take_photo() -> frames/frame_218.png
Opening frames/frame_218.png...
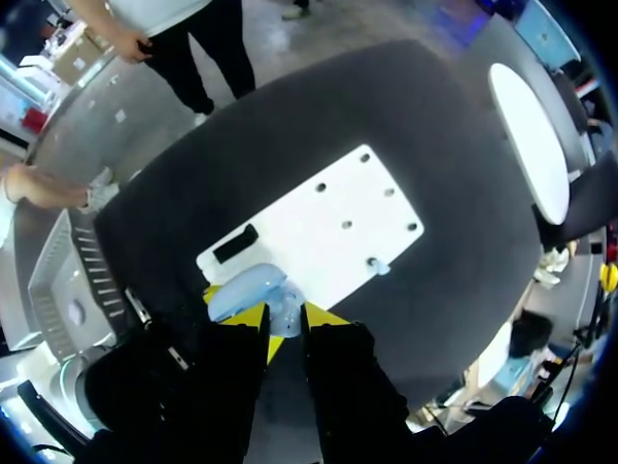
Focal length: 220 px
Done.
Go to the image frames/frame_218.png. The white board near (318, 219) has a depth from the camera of 28.7 centimetres.
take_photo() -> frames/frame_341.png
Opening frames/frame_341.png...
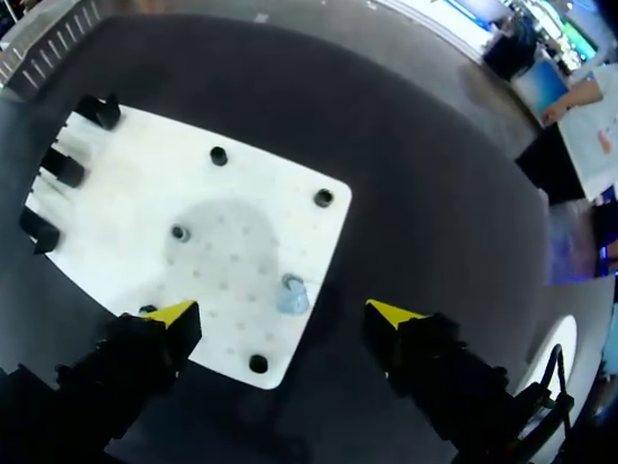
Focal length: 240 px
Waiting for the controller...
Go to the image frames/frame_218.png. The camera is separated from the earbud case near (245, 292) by 10.1 centimetres.
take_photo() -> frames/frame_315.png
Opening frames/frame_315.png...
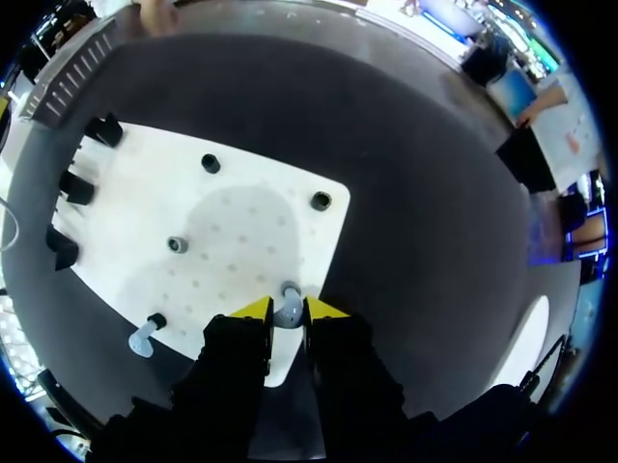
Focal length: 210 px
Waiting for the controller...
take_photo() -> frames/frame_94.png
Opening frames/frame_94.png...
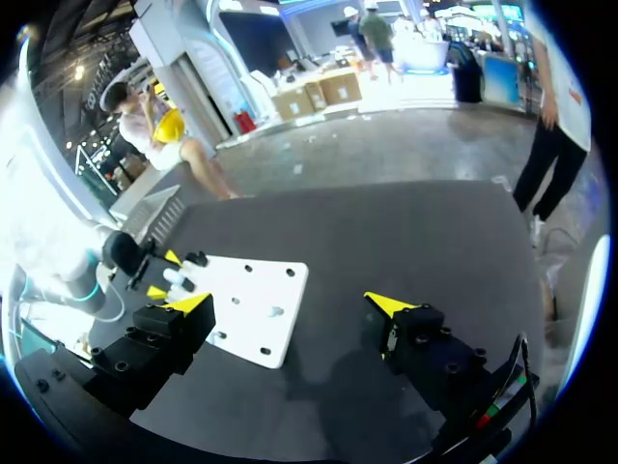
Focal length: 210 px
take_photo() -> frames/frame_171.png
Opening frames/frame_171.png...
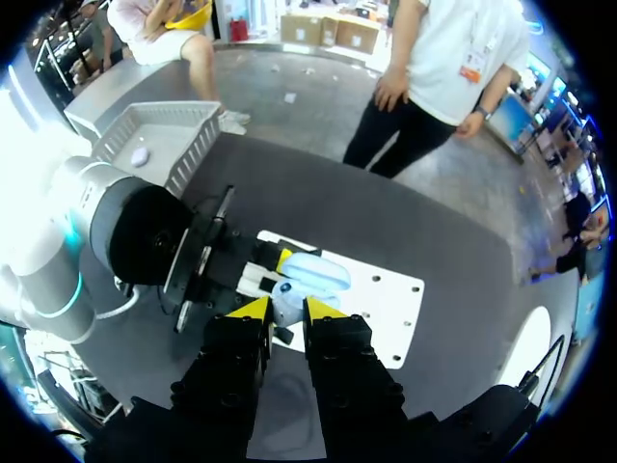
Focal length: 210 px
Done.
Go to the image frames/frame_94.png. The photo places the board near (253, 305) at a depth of 28.7 centimetres.
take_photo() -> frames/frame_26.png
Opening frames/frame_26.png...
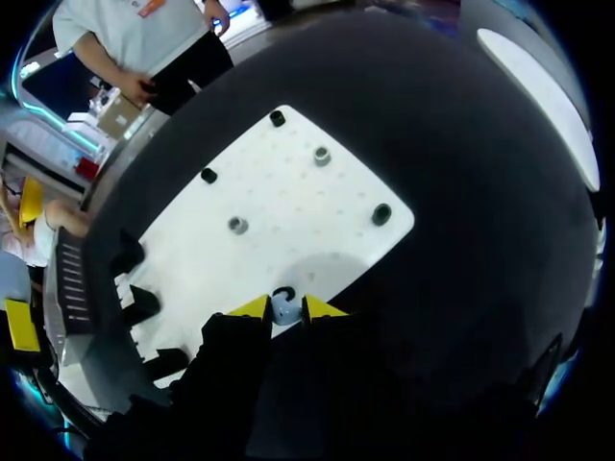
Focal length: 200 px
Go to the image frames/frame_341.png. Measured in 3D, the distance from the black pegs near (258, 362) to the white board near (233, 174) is 13.0 centimetres.
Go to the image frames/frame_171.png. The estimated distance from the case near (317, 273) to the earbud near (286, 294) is 2.6 centimetres.
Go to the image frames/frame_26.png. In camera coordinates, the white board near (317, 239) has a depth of 13.2 centimetres.
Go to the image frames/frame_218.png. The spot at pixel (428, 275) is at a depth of 29.9 centimetres.
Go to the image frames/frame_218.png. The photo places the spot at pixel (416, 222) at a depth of 29.7 centimetres.
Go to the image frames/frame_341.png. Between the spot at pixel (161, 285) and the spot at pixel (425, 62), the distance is 42.9 centimetres.
